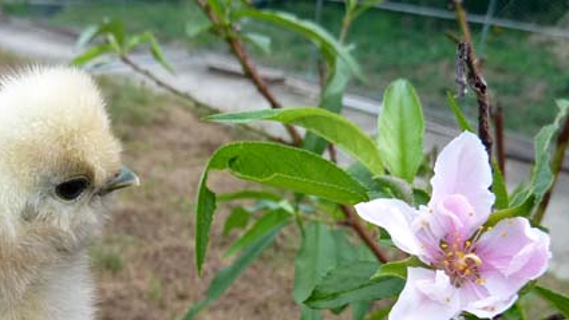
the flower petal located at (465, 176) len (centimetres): 1.9
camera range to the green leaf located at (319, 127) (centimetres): 22.5
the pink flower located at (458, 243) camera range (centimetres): 20.0
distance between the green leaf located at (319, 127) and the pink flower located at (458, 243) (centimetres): 4.6
